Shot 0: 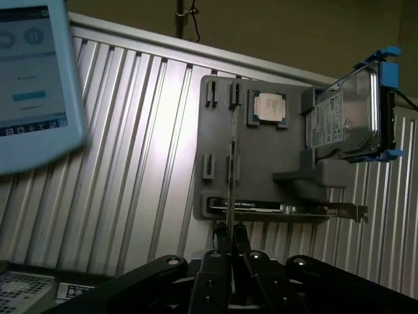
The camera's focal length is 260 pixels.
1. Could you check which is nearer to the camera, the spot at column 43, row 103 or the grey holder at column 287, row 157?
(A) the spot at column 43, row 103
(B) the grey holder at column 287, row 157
(A)
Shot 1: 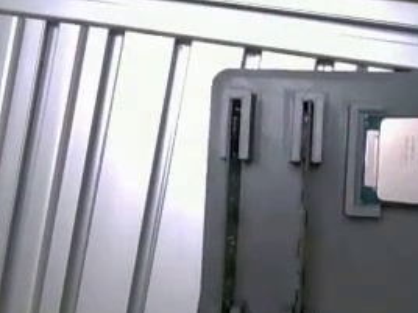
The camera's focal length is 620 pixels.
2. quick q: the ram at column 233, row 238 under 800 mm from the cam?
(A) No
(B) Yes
(B)
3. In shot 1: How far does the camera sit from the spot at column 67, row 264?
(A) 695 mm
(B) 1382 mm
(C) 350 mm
(C)
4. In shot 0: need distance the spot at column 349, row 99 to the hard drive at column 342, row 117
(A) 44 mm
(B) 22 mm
(B)
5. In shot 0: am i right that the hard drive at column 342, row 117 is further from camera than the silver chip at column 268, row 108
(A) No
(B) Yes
(A)
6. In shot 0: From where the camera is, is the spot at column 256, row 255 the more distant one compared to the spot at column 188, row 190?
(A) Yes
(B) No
(B)
